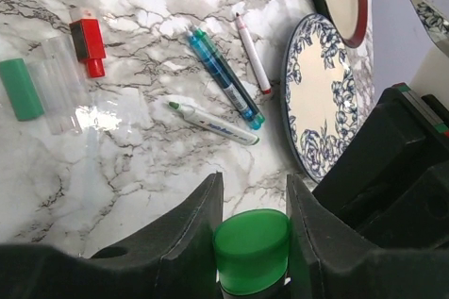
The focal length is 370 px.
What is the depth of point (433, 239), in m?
0.126
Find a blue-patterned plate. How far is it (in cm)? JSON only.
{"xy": [318, 84], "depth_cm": 48.7}
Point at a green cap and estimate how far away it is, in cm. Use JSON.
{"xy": [253, 238], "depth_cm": 11.9}
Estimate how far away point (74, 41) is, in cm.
21.7
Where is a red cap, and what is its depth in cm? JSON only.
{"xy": [95, 70], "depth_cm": 22.0}
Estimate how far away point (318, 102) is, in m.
0.483
